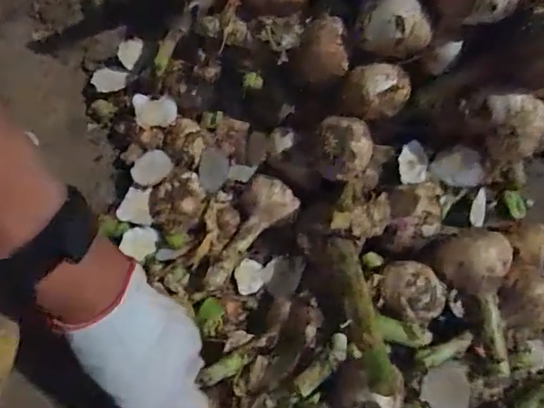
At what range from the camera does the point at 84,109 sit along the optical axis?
49.0cm

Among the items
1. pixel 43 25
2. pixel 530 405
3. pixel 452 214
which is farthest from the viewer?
pixel 43 25

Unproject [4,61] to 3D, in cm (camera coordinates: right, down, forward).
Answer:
(-27.5, -14.6, 51.5)

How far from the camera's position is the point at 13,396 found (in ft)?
1.324

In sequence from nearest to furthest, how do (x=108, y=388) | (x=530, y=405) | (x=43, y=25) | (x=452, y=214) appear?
(x=108, y=388), (x=530, y=405), (x=452, y=214), (x=43, y=25)

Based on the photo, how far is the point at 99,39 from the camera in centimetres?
49.7

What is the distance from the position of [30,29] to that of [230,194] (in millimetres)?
285

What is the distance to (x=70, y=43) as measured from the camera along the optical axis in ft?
1.667

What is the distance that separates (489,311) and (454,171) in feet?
0.393

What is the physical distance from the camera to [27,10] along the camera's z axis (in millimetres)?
525

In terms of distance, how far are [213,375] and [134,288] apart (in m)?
0.088

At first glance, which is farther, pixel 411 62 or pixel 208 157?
pixel 208 157

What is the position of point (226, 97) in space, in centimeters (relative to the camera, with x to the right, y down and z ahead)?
(-3.9, -9.1, 43.4)

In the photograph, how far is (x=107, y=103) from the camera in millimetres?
479

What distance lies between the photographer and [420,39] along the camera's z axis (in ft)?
1.171

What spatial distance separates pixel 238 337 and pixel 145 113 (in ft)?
0.677

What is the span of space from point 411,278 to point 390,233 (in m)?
0.042

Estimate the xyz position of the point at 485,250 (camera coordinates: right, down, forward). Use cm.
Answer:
(16.0, 3.5, 39.1)

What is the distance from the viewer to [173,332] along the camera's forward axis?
34.7 centimetres

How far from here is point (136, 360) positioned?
329 millimetres

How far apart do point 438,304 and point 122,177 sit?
0.952 ft

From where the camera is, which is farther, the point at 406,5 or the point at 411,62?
the point at 411,62
